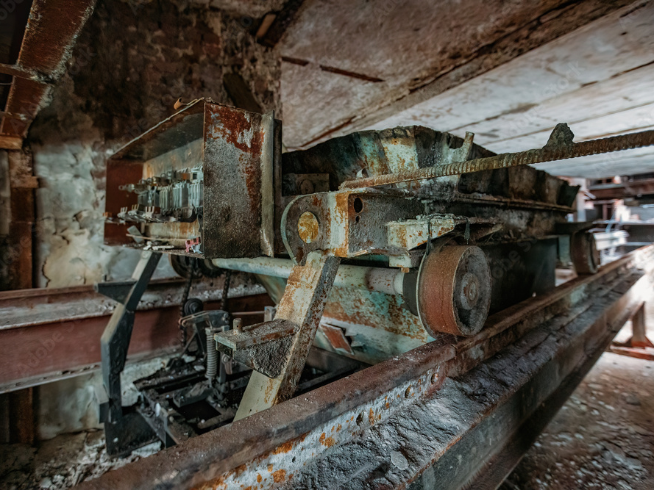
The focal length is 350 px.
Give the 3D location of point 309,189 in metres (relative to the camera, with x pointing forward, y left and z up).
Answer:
(1.85, 0.09, 0.30)

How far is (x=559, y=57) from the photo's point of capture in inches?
97.0

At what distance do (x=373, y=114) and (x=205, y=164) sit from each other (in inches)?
134

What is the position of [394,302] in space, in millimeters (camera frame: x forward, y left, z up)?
(1893, -376, -316)

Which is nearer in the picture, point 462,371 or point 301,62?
point 462,371

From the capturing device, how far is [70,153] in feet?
9.35

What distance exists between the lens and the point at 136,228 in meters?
2.49

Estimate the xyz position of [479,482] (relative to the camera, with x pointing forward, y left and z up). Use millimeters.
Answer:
(1304, -586, -912)

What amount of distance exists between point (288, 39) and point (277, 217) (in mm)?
2677

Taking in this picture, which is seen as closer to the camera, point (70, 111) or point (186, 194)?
point (186, 194)

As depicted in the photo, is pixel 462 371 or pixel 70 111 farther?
pixel 70 111

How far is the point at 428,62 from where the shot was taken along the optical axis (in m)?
3.11

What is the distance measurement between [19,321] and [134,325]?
2.34 ft

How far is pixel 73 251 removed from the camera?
9.50 feet

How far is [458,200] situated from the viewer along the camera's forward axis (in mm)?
1812

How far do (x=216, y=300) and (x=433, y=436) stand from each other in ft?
8.39

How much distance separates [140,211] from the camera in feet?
6.11

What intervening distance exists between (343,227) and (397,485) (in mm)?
818

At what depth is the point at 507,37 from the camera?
2.52 metres

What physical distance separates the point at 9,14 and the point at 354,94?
10.0 ft

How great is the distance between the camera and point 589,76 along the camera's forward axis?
262 cm

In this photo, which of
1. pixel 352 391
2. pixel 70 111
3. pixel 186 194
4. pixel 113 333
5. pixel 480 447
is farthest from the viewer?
pixel 70 111

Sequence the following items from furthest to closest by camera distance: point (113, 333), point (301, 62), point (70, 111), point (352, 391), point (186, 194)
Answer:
point (301, 62), point (70, 111), point (113, 333), point (186, 194), point (352, 391)
